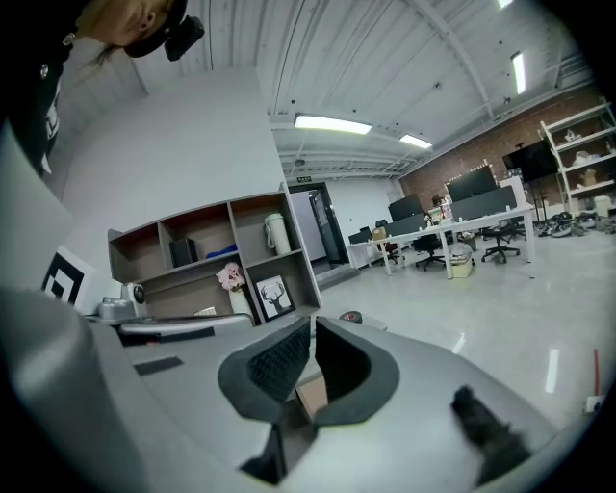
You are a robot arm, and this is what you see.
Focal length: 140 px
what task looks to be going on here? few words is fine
Unclear, gripper held open and empty in an office
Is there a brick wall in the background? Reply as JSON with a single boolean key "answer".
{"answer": true}
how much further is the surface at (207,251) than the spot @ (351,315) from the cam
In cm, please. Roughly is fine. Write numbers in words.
fifteen centimetres
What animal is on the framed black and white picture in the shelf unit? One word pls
Deer
